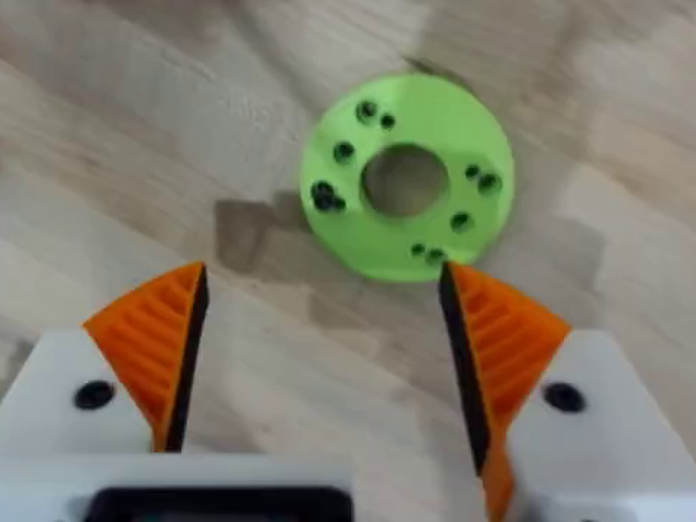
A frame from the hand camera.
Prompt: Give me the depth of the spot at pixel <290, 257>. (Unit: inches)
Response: ~10.4 inches.

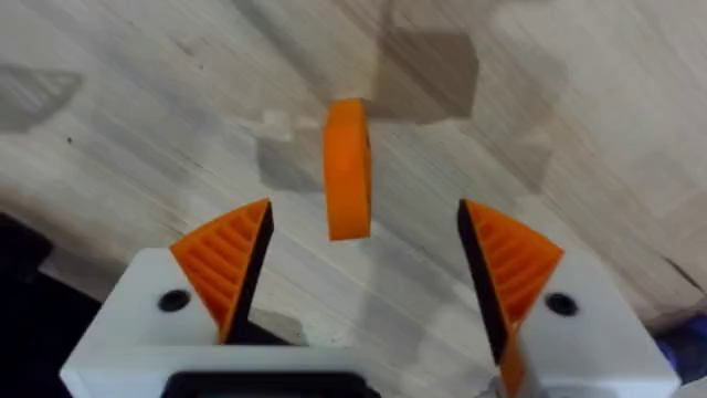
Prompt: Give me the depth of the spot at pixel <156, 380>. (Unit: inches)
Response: ~4.7 inches.

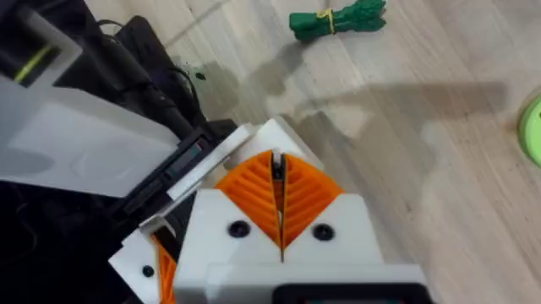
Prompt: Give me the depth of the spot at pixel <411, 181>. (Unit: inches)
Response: ~13.6 inches.

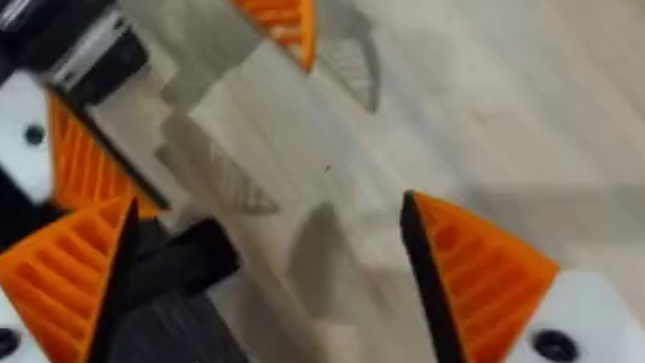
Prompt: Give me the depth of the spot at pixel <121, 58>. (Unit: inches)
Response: ~17.8 inches.

